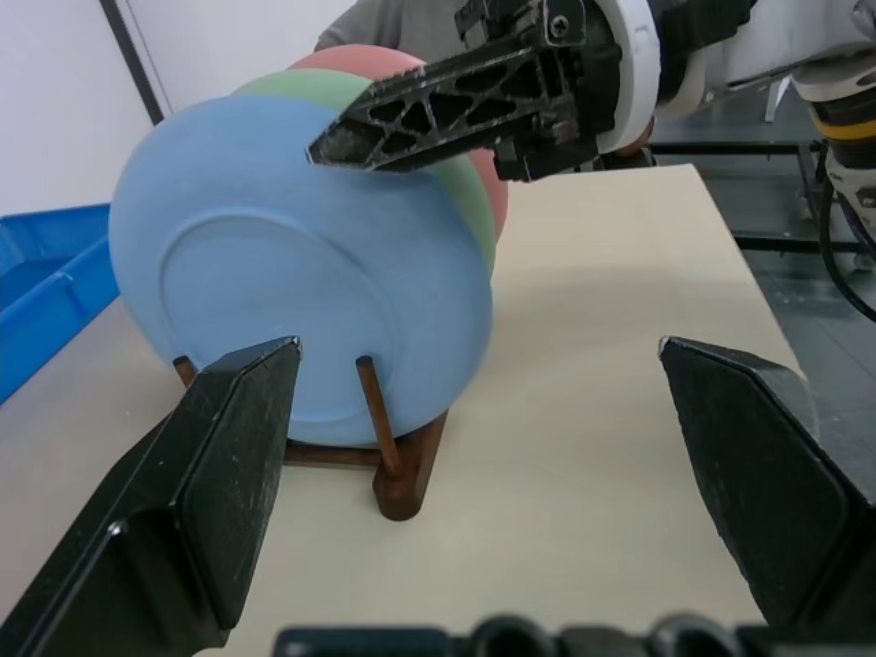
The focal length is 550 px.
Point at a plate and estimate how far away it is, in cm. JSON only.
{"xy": [244, 245], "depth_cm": 21.6}
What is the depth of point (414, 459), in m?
0.285
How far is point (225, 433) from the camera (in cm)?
6.8
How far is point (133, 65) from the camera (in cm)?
102.0
